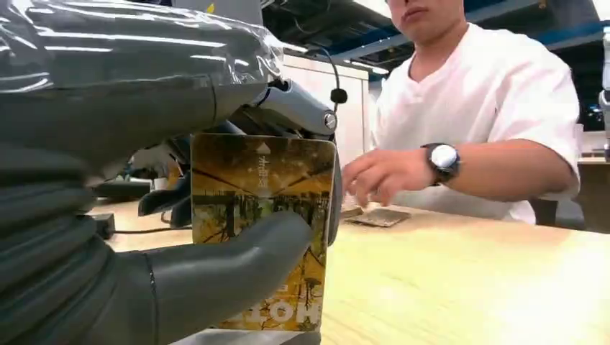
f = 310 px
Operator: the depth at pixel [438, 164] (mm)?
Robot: 474 mm
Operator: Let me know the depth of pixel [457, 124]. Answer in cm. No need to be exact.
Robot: 63 cm
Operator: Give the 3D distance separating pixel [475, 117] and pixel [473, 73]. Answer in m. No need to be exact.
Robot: 0.09 m
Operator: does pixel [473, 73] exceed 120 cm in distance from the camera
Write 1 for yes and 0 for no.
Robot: 0
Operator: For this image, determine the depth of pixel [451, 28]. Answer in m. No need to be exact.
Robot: 0.66 m
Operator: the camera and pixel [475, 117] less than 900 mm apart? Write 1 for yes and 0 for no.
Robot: 1
